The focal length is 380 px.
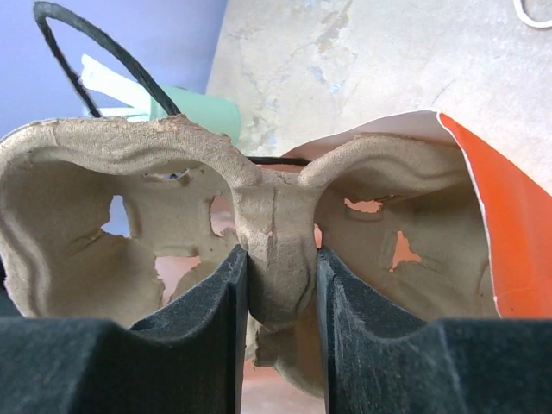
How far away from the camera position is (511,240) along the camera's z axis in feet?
0.455

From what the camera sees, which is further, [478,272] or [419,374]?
[478,272]

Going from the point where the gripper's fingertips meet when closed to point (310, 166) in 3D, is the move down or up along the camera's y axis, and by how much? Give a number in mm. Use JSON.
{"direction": "up", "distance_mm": 31}

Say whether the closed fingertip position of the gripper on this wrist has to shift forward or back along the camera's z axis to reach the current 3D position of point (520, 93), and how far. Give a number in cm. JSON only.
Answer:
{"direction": "forward", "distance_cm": 17.0}

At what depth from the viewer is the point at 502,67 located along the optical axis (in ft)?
1.088

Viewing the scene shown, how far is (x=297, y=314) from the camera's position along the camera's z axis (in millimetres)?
139

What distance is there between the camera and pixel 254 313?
138mm

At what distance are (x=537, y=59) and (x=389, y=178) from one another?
277mm

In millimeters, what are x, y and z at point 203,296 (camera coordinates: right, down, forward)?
(-18, 22, 92)

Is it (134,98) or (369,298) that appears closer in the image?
(369,298)

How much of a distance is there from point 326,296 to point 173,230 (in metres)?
0.098

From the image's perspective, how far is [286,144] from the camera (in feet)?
1.809

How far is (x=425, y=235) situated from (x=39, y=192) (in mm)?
152

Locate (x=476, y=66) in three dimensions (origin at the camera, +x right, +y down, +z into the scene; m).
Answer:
(0.190, -0.133, 0.349)

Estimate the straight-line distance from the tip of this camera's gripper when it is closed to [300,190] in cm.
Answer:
3.2

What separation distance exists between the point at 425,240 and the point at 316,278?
2.28 inches

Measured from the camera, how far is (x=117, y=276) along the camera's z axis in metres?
0.170

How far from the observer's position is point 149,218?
0.171m

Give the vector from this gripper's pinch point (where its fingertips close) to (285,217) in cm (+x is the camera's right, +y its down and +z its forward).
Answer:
(0.0, -1.4, -1.9)

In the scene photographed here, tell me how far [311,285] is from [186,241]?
0.070 meters

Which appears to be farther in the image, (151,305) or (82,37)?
(82,37)

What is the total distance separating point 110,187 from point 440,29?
0.364 meters

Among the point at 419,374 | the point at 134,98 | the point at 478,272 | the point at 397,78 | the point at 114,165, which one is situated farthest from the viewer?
the point at 134,98

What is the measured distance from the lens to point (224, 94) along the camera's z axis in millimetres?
681

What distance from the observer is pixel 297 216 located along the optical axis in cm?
13.0

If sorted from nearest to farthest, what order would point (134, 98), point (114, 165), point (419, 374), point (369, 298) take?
point (419, 374) < point (369, 298) < point (114, 165) < point (134, 98)

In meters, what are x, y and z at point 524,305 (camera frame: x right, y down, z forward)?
(0.098, 0.039, 0.142)
